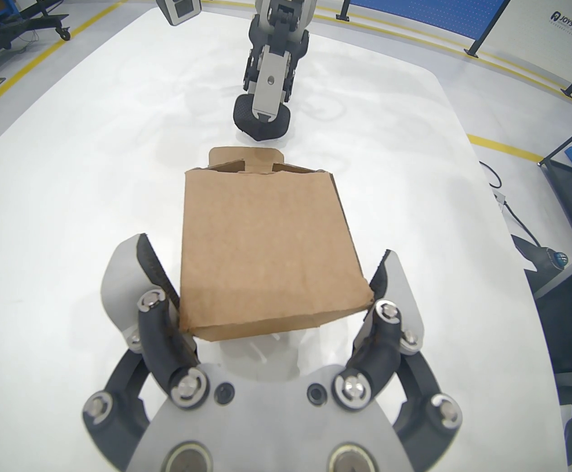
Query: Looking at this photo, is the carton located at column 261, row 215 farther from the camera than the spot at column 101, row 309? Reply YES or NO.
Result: NO
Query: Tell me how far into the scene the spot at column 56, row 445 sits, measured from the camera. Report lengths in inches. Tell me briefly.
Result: The distance between the lens and the spot at column 56, row 445 is 3.8 inches.
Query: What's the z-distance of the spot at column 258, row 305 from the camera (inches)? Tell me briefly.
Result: In this image, the depth of the spot at column 258, row 305 is roughly 3.3 inches.
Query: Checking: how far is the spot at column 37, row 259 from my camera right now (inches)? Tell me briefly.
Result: From the viewpoint of this photo, the spot at column 37, row 259 is 5.6 inches away.
